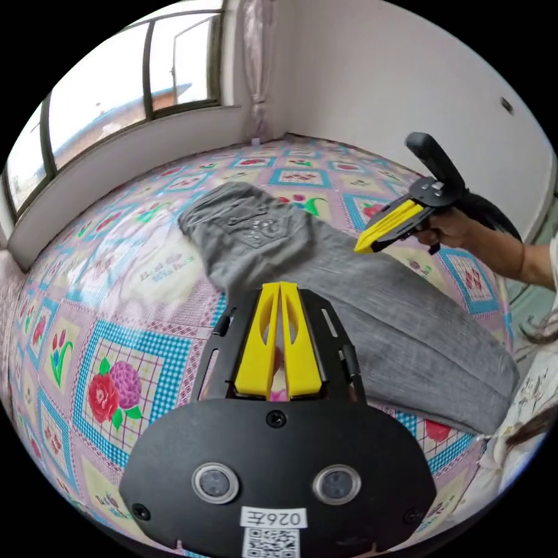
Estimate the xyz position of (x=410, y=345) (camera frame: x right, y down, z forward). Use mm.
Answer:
(171, 85, 172)

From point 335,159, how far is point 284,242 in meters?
0.884

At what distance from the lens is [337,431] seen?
3.9cm

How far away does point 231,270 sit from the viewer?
25.3cm

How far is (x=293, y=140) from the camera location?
122.5cm

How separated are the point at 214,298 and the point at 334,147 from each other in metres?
1.438

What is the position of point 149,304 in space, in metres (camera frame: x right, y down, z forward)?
(-0.217, 0.039, 0.236)

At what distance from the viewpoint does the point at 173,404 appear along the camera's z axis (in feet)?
0.481

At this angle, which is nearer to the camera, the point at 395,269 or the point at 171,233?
the point at 395,269

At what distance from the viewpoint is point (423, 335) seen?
177mm

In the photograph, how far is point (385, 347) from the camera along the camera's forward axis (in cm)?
17.3

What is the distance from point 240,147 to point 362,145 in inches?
34.77

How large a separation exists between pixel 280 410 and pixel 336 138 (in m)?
1.545

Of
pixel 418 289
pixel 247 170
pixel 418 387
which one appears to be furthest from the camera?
pixel 247 170

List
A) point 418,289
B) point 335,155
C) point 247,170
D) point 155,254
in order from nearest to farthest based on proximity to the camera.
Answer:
point 418,289
point 155,254
point 247,170
point 335,155

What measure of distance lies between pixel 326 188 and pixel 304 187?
73 millimetres

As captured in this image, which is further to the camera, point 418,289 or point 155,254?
point 155,254

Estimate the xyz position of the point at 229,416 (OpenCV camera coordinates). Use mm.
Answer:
(-17, 45, 44)

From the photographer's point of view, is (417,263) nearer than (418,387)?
No

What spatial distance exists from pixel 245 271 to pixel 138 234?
38.1 centimetres

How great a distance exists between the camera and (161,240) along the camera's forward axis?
345 mm

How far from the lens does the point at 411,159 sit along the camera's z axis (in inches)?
29.12

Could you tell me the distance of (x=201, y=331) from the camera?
21.2cm
